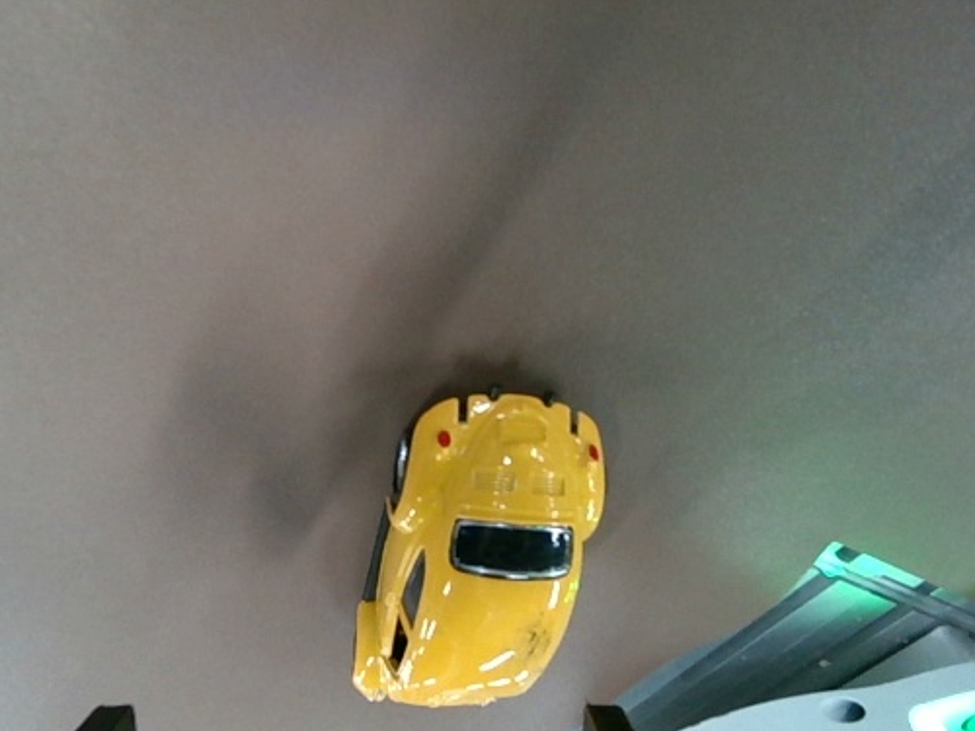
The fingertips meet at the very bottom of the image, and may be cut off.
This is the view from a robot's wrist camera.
Input: Tell the distance of the fingers tips to the yellow beetle car.
Output: 54mm in a straight line.
